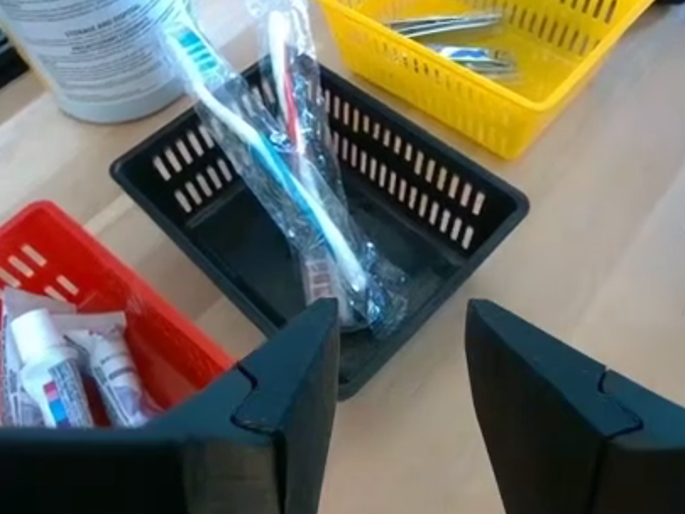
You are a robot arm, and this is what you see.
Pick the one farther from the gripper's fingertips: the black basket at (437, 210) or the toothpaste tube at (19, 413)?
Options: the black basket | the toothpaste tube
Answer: the toothpaste tube
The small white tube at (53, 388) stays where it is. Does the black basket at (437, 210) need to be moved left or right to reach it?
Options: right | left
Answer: left
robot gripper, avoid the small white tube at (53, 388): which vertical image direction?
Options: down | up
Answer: up
